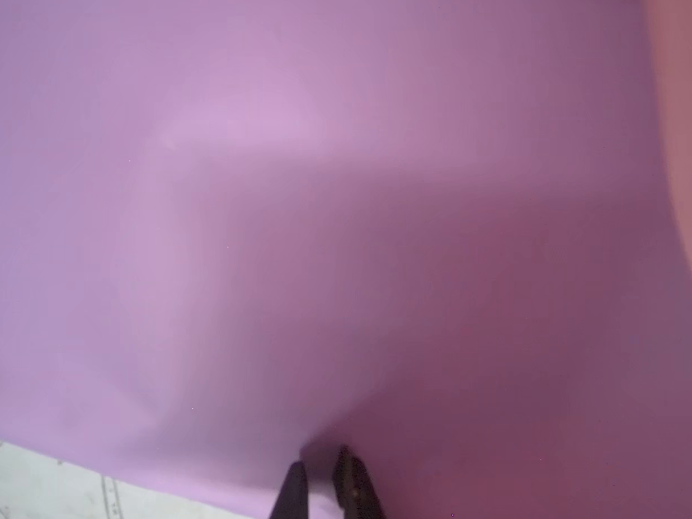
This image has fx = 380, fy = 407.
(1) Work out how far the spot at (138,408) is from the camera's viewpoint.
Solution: around 9.2 cm
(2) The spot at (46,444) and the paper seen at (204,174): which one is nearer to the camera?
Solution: the paper seen at (204,174)
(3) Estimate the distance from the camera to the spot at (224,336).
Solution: around 8.4 cm
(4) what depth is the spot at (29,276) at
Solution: around 8.0 cm
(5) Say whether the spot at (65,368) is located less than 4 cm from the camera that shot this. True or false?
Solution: false
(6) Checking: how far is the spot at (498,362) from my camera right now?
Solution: around 8.1 cm
